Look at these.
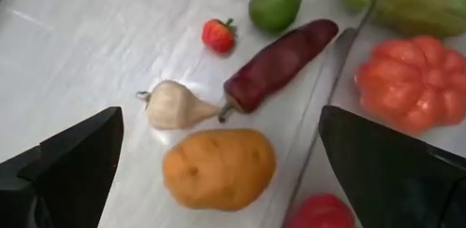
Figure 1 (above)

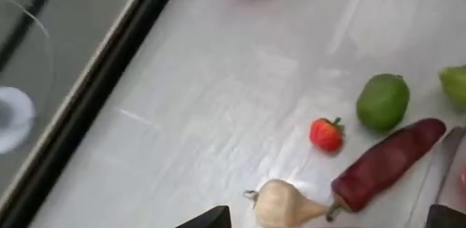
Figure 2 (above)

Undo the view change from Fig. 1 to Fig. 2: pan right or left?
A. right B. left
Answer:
A
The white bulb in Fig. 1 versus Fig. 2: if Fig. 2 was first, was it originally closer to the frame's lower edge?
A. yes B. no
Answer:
A
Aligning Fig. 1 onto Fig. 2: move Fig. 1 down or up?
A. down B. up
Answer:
A
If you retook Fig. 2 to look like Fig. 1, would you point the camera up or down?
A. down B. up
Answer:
A
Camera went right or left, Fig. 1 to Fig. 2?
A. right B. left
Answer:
B
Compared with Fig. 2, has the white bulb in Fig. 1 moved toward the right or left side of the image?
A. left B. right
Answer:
A
